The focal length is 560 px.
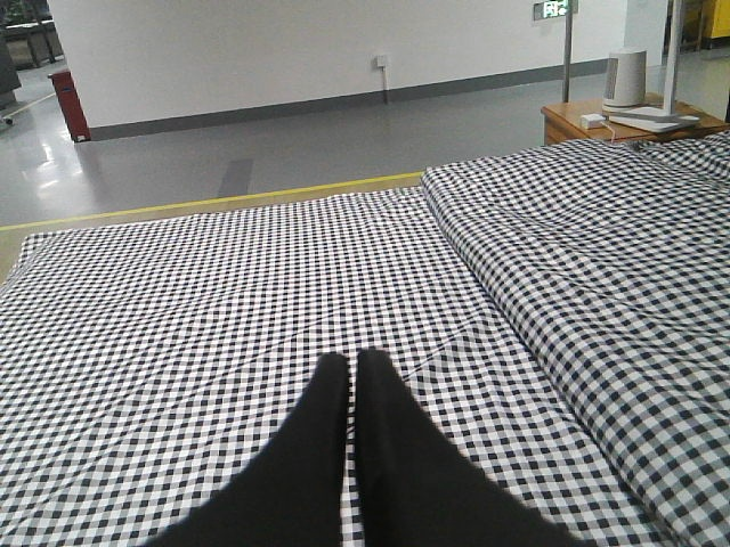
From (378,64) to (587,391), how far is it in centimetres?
392.5

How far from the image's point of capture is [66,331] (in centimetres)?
104.2

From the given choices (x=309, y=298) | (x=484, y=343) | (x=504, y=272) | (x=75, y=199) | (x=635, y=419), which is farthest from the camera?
(x=75, y=199)

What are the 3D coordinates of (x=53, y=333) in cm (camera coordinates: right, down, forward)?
(-54.5, 15.2, 104.0)

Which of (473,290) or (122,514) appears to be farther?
(473,290)

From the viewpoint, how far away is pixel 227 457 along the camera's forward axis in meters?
0.709

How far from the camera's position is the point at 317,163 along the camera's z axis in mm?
3282

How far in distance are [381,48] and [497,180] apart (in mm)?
3255

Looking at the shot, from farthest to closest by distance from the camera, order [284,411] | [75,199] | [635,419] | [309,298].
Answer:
[75,199]
[309,298]
[284,411]
[635,419]

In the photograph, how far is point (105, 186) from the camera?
133.48 inches

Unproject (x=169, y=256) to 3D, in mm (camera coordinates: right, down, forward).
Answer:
(-408, 16, 1267)

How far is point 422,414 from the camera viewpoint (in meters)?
0.088

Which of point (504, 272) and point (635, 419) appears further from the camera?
point (504, 272)

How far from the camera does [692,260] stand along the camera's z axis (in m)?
0.830

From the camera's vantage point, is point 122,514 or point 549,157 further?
point 549,157

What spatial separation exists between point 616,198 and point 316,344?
2.053 feet

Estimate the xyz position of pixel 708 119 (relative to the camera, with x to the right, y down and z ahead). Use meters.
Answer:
(1.025, -0.377, 1.637)

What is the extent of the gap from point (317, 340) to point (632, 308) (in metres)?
0.460

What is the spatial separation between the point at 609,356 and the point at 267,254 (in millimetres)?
737

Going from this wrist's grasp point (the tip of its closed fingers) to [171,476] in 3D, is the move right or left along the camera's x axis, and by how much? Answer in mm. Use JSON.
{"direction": "left", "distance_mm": 219}

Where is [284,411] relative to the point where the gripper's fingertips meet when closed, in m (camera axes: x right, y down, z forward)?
(-0.091, 0.190, 0.648)

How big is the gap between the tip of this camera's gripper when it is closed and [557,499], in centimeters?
57.6

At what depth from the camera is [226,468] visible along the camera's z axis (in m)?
0.691

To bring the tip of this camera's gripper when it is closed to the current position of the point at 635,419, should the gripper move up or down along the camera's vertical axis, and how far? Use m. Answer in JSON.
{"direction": "down", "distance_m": 0.148}

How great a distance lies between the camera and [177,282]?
115.7 cm

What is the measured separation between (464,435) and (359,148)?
2.874 meters

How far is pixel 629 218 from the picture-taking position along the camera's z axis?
3.256 feet
